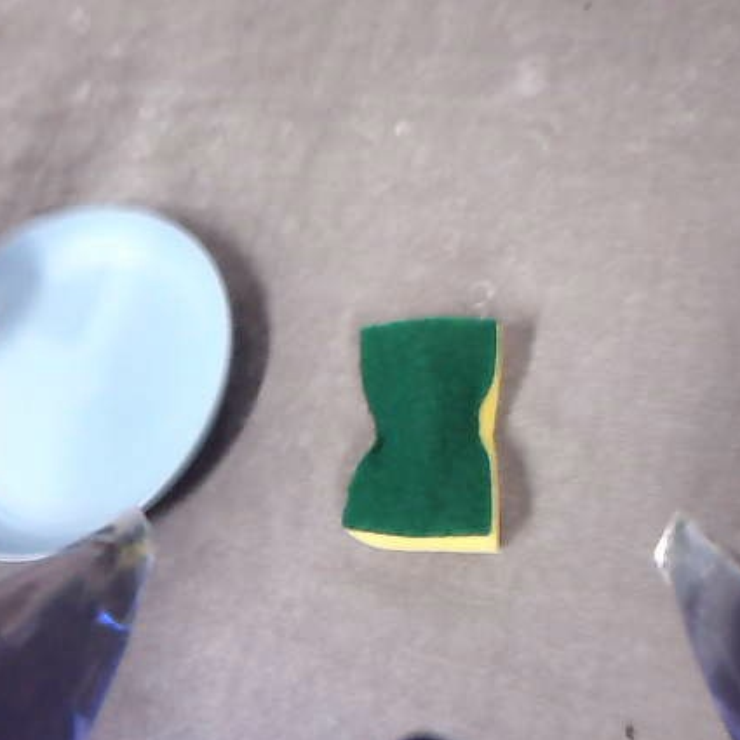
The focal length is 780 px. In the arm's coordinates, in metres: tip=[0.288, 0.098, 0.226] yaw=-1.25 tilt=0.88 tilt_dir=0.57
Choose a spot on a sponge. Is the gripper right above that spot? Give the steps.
Sponge: pixel (425, 432)
Spot straight below the gripper: (553, 681)
Error right in the image: about -0.043 m
Error up in the image: about 0.099 m
Image right, in the arm's axes = (cos(yaw), sin(yaw)) = (cos(-1.25), sin(-1.25)) = (0.315, -0.949)
Image up, in the arm's axes = (-sin(yaw), cos(yaw)) = (0.949, 0.315)
Move = error right * image right + error up * image up = -0.043 * (0.315, -0.949) + 0.099 * (0.949, 0.315) = (0.080, 0.072) m
Goal = tip + move = (0.288, 0.098) + (0.080, 0.072) = (0.368, 0.170) m
Length of the move = sqrt(0.080^2 + 0.072^2) = 0.108 m
Lined up (within 0.02 m)? 0.108 >= 0.02, so no
